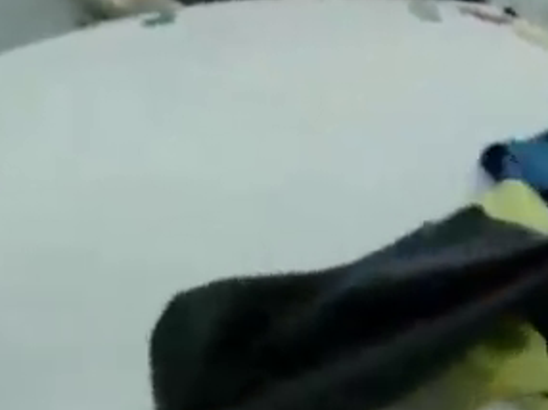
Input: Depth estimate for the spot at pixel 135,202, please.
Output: about 23.4cm
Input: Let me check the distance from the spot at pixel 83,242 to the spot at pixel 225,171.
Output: about 10.4cm
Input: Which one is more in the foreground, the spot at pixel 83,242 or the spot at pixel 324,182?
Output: the spot at pixel 83,242
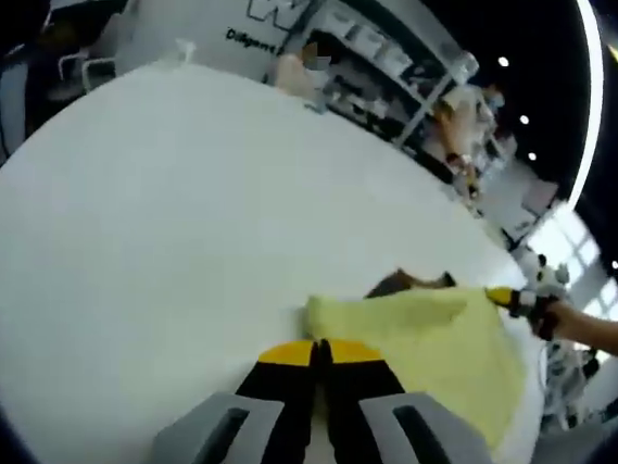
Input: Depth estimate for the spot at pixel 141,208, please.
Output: about 13.4cm
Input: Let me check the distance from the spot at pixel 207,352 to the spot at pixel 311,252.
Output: about 11.8cm
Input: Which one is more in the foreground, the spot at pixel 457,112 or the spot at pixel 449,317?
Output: the spot at pixel 449,317
